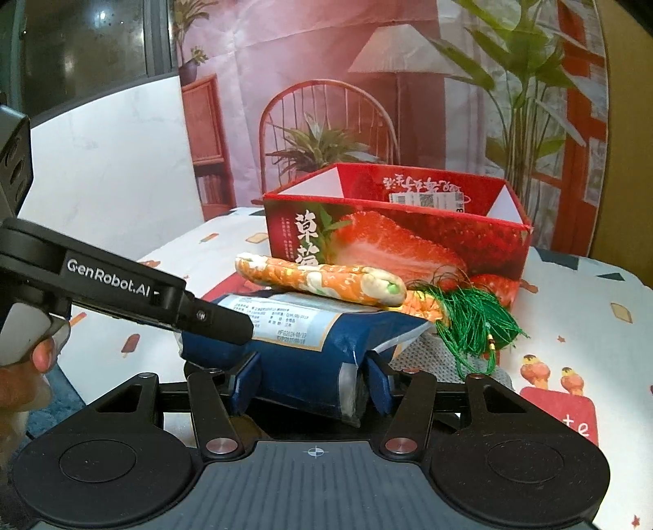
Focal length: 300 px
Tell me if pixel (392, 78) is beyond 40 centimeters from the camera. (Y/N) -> Y.
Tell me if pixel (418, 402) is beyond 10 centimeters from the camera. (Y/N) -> N.
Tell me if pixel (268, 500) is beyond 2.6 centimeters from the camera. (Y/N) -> Y.
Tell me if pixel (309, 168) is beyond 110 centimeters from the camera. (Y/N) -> N.
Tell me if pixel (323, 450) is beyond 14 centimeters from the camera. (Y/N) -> N.
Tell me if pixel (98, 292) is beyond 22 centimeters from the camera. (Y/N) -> N.
